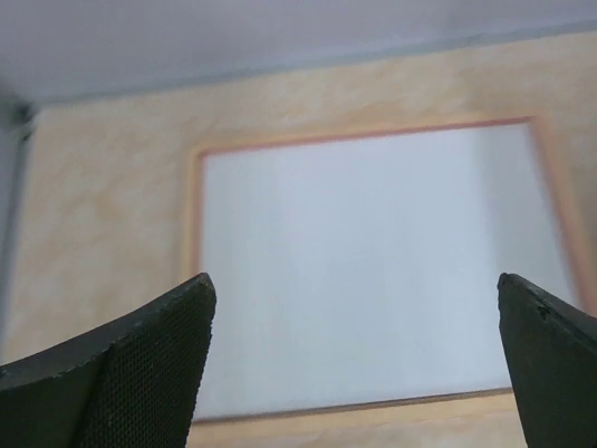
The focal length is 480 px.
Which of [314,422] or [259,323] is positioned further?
[259,323]

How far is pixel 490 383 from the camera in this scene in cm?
45.4

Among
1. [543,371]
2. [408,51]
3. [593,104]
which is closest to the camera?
[543,371]

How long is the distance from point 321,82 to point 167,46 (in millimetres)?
198

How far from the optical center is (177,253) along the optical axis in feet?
1.839

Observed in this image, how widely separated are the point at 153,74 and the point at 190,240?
249 mm

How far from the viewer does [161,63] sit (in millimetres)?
655

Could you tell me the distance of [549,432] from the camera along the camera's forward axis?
102 mm

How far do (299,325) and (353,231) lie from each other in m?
0.119

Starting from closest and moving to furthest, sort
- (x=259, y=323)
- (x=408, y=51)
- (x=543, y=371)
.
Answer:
(x=543, y=371) < (x=259, y=323) < (x=408, y=51)

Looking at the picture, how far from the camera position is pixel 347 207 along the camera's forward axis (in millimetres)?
552

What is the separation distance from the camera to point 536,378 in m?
0.109

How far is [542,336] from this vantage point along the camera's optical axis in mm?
106

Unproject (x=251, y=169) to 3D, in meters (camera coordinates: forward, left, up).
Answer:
(0.591, 0.054, 0.066)

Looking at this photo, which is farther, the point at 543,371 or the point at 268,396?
the point at 268,396

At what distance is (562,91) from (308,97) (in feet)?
1.061

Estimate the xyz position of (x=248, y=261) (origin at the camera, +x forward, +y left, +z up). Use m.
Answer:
(0.543, 0.054, -0.042)

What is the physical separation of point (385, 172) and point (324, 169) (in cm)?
7.3

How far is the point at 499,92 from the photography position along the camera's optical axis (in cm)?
58.4

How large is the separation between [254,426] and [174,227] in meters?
0.238

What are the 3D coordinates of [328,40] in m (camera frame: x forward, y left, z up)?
(0.635, -0.041, 0.242)

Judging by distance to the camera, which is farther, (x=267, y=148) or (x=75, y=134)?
(x=75, y=134)

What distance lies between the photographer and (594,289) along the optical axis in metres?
0.467
